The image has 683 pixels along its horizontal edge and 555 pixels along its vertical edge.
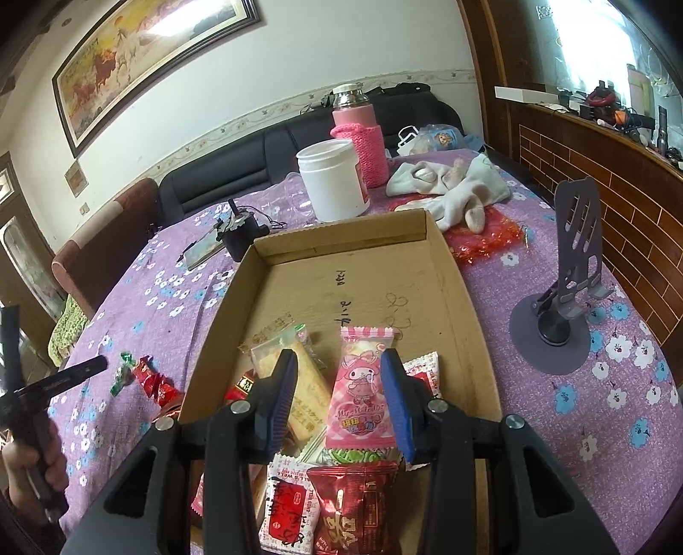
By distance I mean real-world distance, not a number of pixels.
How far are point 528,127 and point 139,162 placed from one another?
2389 millimetres

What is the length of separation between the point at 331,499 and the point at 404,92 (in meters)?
1.586

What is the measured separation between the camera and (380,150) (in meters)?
0.390

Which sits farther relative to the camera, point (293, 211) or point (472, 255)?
point (293, 211)

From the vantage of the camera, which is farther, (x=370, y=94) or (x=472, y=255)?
(x=370, y=94)

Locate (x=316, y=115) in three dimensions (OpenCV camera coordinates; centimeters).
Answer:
(-12.1, -93.0, 119.6)

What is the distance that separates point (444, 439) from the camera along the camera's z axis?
61 mm

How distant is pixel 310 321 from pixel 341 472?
0.140m

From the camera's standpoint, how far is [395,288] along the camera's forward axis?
0.238m

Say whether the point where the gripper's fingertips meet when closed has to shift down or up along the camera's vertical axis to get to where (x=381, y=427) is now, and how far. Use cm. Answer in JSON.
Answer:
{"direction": "down", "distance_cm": 4.4}

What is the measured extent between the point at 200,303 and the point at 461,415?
328mm

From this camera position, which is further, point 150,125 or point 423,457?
point 150,125

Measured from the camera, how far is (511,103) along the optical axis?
2.562ft

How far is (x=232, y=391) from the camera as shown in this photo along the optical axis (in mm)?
182

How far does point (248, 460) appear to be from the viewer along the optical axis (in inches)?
2.43

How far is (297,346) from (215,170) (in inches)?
58.71

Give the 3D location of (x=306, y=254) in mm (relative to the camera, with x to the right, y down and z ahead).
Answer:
(-38, -39, 305)

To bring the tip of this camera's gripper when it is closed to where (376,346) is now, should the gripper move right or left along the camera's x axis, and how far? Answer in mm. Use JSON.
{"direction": "right", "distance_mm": 25}

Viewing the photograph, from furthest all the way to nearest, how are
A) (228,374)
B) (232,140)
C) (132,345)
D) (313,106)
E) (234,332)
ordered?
(232,140)
(313,106)
(132,345)
(234,332)
(228,374)

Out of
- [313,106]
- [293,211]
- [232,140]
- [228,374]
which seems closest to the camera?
[228,374]

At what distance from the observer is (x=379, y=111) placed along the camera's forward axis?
1.139 metres

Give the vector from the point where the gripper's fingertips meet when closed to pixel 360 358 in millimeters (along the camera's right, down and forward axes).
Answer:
(13, 12, 43)

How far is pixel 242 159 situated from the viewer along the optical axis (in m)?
1.261

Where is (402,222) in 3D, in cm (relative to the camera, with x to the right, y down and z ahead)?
(6.7, -6.8, 26.7)

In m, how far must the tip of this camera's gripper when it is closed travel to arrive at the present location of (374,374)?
0.043

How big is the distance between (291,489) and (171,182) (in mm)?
1784

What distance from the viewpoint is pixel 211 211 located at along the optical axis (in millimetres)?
583
